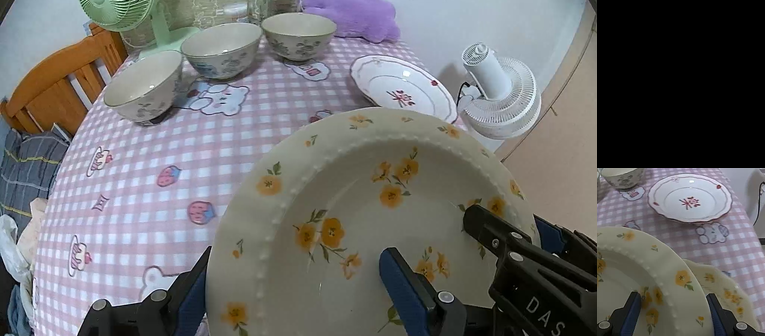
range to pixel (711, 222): 298 millimeters
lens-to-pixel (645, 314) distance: 114 millimeters
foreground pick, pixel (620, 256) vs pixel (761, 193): pixel (620, 256)
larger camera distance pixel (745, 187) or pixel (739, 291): pixel (745, 187)
